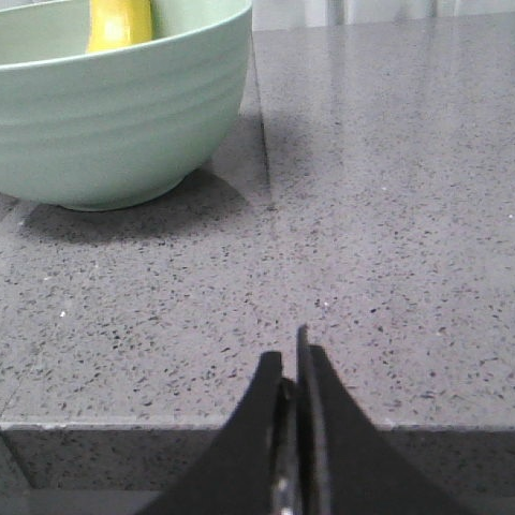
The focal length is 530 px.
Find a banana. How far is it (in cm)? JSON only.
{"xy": [119, 21], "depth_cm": 33.9}
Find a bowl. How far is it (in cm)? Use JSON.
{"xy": [53, 122], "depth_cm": 22.9}
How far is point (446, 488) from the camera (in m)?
0.182
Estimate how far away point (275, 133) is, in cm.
39.2
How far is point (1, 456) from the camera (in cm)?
18.8
